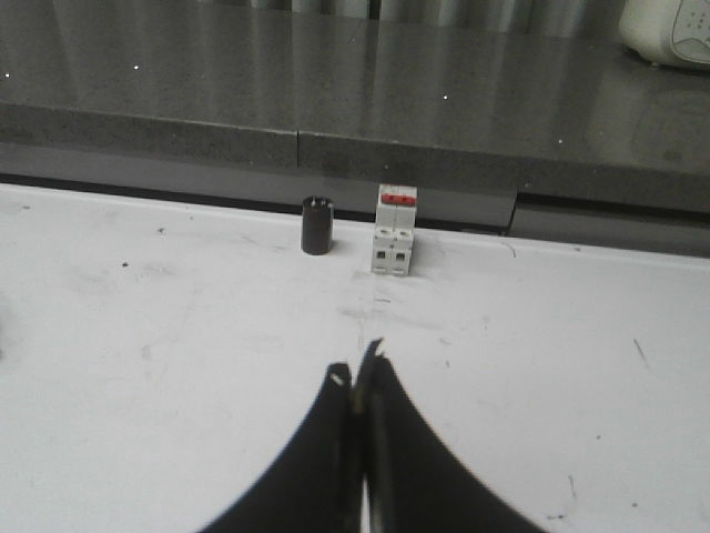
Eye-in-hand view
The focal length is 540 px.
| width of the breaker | 3.5 centimetres |
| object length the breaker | 8.4 centimetres |
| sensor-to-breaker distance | 49.3 centimetres |
